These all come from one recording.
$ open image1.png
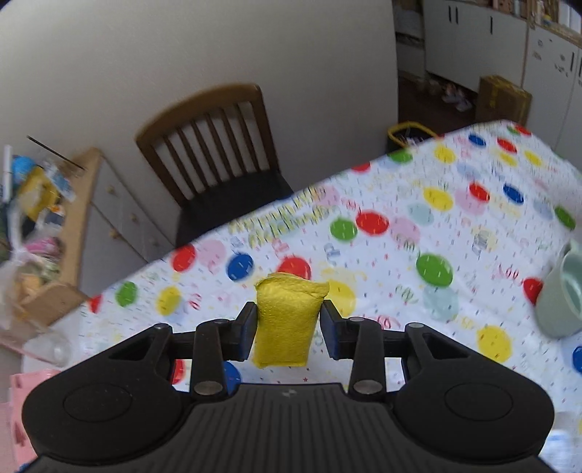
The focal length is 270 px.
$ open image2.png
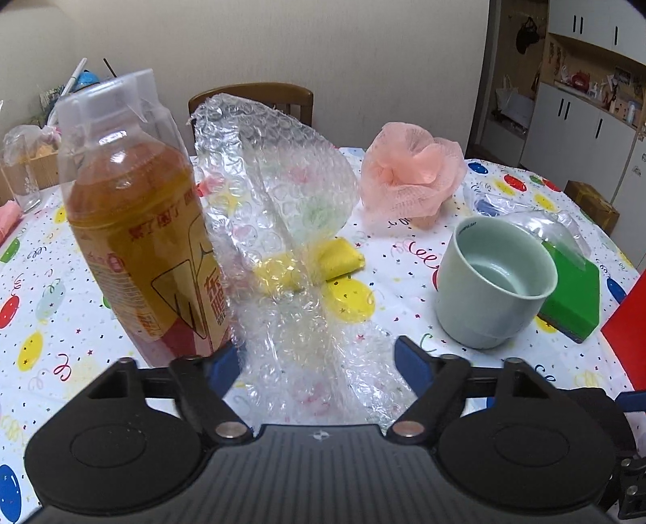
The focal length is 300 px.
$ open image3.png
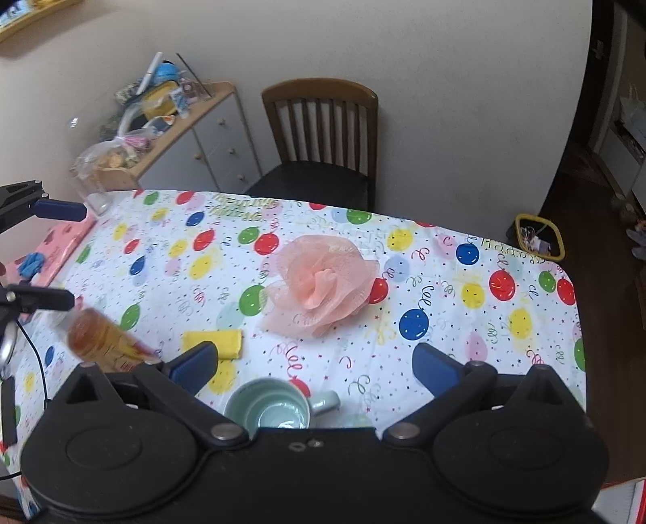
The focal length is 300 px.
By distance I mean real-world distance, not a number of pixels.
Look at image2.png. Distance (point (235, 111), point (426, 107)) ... 45 inches
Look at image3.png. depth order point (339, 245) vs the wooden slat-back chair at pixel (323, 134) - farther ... The wooden slat-back chair at pixel (323, 134)
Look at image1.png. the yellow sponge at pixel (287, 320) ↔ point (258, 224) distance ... 10 inches
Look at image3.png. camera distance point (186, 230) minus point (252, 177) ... -29 inches
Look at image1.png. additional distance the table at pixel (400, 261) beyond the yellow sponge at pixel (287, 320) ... 6 inches
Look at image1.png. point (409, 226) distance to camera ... 13 inches
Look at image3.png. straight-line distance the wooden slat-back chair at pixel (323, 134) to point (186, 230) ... 29 inches
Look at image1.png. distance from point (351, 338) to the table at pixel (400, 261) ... 9 inches
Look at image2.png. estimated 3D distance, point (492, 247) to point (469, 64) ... 46 inches
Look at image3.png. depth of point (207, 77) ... 38 inches
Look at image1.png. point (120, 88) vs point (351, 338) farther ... Point (120, 88)
